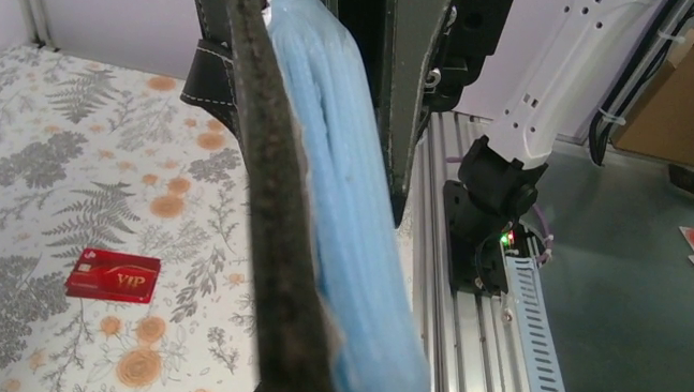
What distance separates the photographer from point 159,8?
782 millimetres

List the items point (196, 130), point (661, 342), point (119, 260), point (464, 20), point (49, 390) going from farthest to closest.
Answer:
point (196, 130)
point (661, 342)
point (119, 260)
point (49, 390)
point (464, 20)

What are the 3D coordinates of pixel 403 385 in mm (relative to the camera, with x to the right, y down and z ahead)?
(8, 28, 67)

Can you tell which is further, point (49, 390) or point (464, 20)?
point (49, 390)

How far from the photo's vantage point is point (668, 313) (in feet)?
1.983

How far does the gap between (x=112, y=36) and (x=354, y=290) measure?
91.5cm

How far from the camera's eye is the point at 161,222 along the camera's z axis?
0.552 m

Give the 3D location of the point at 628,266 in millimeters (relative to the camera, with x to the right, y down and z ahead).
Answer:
(388, 98, 655)

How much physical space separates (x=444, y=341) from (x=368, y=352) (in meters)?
0.477

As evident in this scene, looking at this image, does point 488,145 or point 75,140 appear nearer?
point 488,145

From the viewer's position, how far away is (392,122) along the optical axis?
0.107 metres

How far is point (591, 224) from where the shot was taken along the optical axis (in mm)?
705

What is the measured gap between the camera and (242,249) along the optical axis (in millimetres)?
549

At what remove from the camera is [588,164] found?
82.7cm

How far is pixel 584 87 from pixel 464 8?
366mm

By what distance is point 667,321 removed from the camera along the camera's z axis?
1.941 ft

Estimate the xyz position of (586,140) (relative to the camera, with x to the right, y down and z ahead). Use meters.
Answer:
(0.433, -0.099, 0.866)

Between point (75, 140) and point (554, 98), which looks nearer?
point (554, 98)

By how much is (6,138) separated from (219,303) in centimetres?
39.3

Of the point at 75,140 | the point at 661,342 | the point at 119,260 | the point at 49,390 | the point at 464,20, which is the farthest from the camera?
the point at 75,140

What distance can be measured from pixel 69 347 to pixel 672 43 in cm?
92.1

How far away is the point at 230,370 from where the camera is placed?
0.436m

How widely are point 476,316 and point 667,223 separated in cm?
41.7
